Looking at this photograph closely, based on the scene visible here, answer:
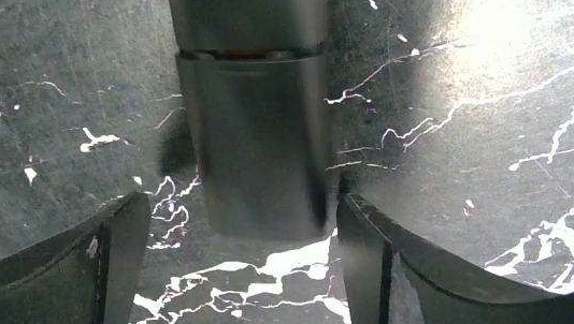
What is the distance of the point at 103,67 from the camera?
0.462 feet

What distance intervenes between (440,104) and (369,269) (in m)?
0.054

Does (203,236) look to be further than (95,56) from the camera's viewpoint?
Yes

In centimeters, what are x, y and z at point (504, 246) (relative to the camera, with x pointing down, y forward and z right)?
(2.8, 15.8, 7.2)

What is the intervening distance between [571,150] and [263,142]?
0.088 metres

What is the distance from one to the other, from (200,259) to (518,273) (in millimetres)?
114

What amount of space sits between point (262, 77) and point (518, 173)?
8.3 centimetres

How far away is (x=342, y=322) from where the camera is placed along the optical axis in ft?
0.620

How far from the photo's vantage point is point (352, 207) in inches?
5.05

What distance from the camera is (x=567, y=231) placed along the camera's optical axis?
0.151m

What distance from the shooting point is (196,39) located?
0.382 ft

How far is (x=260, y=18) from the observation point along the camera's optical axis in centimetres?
11.1

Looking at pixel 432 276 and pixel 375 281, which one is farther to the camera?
pixel 375 281

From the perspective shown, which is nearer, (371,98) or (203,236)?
(371,98)

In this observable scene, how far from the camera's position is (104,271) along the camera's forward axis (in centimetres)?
10.7

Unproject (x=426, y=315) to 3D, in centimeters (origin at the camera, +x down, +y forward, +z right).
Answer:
(2.3, 7.2, 2.1)

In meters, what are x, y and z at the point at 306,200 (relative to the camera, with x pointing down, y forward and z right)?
(0.011, 0.137, 0.006)

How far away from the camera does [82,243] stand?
0.317 ft

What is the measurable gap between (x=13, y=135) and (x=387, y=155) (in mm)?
129

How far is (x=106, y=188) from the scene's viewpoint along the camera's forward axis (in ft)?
0.549

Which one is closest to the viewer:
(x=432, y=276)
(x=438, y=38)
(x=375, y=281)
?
(x=432, y=276)

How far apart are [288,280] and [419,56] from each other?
98 millimetres

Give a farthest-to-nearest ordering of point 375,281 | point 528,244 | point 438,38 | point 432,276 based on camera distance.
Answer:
point 528,244, point 438,38, point 375,281, point 432,276
